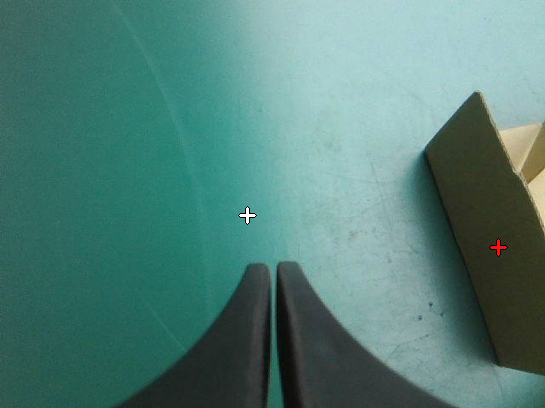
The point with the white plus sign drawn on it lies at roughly 36 cm from the camera.
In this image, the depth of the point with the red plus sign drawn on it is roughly 29 cm.
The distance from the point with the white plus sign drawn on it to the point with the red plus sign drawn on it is 19 cm.
